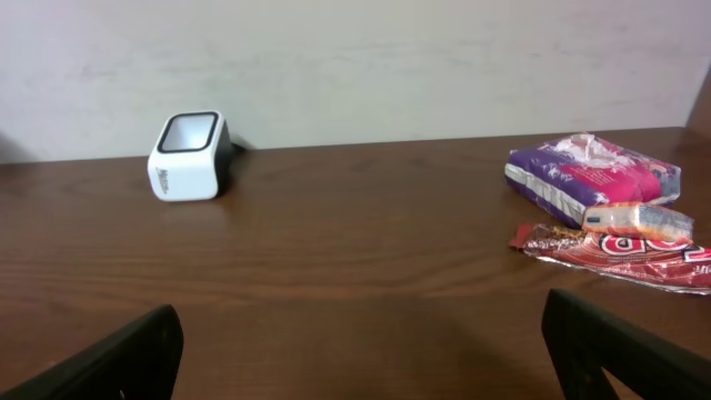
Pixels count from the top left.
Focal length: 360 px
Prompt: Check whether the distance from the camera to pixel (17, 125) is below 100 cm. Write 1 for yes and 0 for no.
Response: 1

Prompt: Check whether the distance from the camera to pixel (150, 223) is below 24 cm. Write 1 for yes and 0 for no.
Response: 0

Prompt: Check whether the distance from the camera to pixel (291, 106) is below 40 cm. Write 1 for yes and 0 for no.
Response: 0

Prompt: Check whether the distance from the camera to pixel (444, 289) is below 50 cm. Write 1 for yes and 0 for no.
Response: 1

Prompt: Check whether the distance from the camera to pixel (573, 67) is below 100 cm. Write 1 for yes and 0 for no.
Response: 1

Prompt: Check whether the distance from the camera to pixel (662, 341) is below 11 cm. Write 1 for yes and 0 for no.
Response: 1

